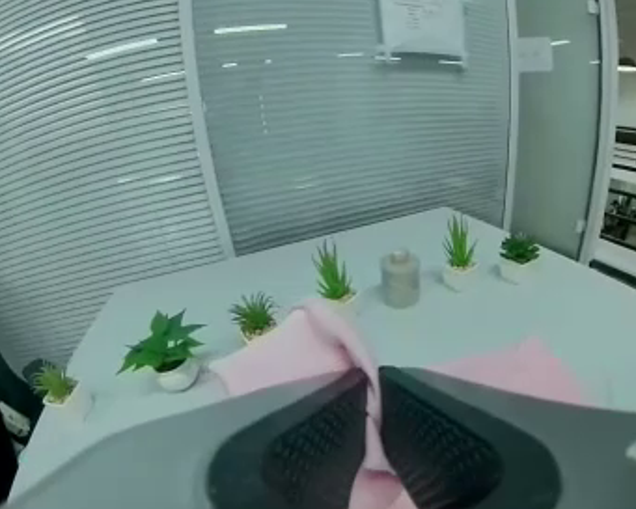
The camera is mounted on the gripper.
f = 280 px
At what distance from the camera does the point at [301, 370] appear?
0.117 m
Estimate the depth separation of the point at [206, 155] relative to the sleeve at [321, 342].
0.570 m
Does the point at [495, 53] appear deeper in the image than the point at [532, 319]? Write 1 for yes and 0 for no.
1
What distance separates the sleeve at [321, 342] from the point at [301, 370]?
0.015 m
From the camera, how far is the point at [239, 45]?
0.614 m
